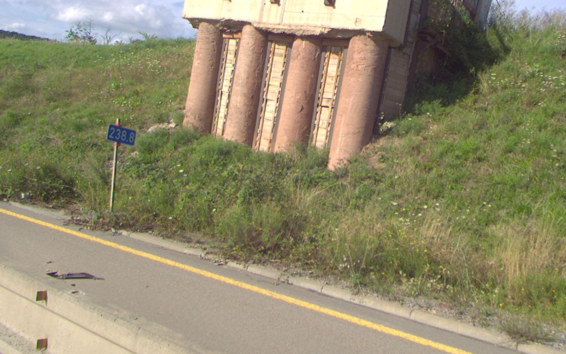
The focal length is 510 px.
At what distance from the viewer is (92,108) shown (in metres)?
16.3

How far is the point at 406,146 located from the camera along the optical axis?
426 inches

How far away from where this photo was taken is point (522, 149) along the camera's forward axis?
9.91 m

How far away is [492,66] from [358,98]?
4.50m

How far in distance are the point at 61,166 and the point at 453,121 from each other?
8128 millimetres

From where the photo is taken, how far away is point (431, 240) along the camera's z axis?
695cm

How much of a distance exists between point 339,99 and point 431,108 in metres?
2.21

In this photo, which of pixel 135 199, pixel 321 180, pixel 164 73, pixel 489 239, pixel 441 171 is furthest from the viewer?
pixel 164 73

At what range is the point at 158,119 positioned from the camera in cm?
1444

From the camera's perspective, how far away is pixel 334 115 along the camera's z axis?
1182 cm

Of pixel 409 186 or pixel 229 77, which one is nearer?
pixel 409 186

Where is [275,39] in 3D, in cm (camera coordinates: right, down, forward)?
(-19, -334, 1269)

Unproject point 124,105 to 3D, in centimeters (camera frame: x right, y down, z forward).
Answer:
(-478, -210, 1570)

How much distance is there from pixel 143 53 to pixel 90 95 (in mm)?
4045

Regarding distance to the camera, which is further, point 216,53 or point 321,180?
point 216,53

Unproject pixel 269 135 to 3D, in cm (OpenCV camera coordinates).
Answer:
(-33, -102, 1287)

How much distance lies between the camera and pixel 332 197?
393 inches

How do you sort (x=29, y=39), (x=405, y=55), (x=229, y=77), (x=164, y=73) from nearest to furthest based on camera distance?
(x=405, y=55)
(x=229, y=77)
(x=164, y=73)
(x=29, y=39)

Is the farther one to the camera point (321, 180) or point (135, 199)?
point (321, 180)

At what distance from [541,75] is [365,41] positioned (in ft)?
15.3

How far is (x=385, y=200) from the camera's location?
373 inches

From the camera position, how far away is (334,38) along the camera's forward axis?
38.7 feet

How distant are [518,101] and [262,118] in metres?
6.22
